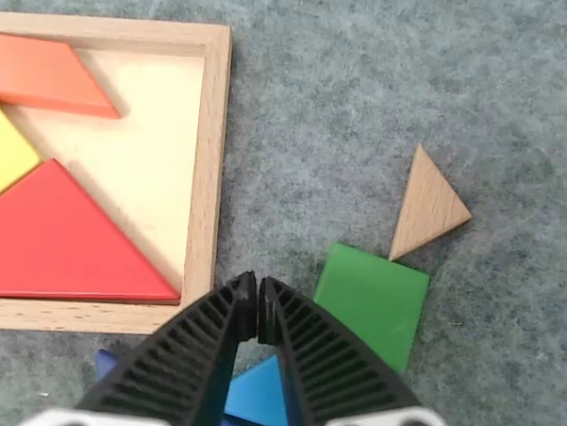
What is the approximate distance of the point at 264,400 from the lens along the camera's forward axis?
137 millimetres

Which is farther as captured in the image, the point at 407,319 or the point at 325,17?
the point at 325,17

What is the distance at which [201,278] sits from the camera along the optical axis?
150 millimetres

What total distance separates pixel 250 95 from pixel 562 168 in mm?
129

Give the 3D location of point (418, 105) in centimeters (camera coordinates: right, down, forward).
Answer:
(5.6, -4.5, 18.0)

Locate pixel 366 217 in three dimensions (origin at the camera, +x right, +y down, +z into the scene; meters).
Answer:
(0.032, 0.002, 0.167)

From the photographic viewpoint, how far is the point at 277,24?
0.189m

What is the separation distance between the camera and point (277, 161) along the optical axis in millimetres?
173

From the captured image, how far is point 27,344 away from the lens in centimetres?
15.0

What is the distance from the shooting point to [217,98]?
169mm

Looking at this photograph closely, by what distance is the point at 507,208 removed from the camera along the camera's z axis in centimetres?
16.9

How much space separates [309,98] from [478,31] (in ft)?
0.267

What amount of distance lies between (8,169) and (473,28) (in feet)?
0.644

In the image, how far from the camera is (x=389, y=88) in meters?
0.182

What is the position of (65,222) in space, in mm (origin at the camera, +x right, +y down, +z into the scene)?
(-76, 3, 149)

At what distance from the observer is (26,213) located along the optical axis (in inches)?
5.87

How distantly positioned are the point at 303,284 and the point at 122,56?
0.119 metres

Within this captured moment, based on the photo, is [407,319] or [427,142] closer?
[407,319]

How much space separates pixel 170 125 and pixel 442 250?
4.60 inches

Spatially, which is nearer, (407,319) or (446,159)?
(407,319)

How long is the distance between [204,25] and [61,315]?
12.4cm
